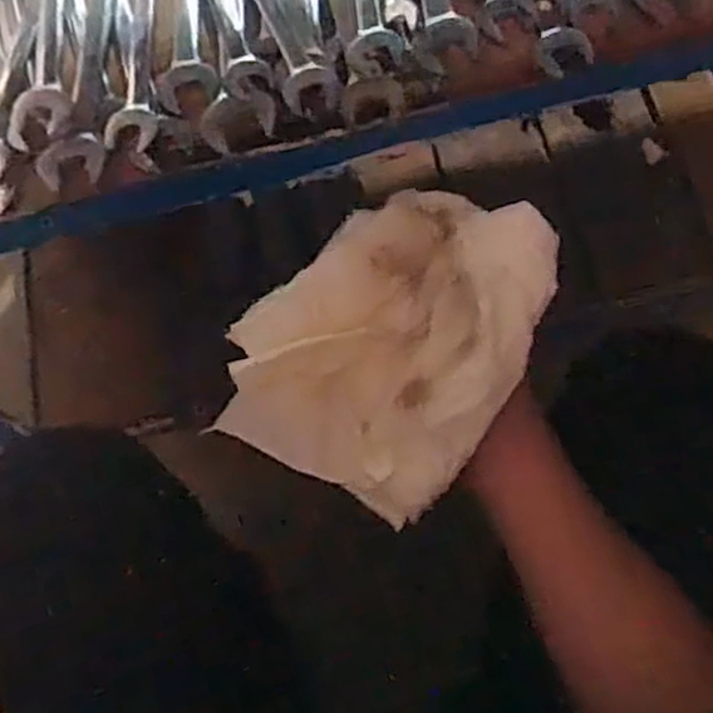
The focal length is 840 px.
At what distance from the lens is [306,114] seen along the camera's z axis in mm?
571

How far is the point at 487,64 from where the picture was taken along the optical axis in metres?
0.564

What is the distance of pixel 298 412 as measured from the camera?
550 mm

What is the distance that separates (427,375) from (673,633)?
21.9 cm

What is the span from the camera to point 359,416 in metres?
0.543

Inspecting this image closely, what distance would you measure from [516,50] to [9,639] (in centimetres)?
52.5

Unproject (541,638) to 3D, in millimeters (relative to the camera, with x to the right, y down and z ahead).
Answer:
(118, 177, 527)

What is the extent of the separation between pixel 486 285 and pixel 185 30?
11.76 inches

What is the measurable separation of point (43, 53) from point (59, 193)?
0.118 meters

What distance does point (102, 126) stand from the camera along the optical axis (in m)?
0.604

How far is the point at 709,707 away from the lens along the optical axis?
0.482 metres

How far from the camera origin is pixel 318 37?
594mm

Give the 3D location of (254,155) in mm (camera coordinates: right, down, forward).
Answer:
(-67, -137, 581)

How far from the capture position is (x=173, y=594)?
0.616 metres

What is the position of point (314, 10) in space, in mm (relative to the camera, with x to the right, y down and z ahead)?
(-29, -249, 605)

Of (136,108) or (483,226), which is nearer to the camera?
(483,226)

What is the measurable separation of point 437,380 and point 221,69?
10.74 inches

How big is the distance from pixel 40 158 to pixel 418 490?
0.336 m

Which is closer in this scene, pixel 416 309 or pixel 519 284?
pixel 519 284

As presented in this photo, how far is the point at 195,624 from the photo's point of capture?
0.611 meters

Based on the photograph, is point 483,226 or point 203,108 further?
point 203,108
